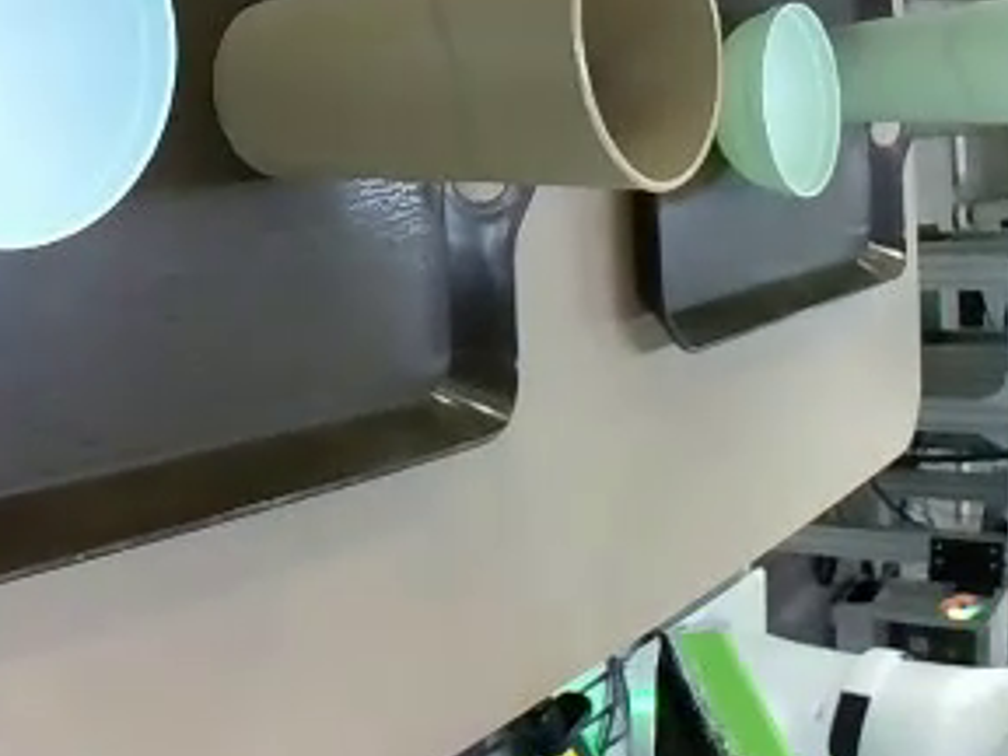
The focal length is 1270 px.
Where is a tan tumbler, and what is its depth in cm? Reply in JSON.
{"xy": [540, 54], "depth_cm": 33.9}
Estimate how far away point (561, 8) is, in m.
0.333
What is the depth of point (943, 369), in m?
2.798
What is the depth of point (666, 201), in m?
0.692
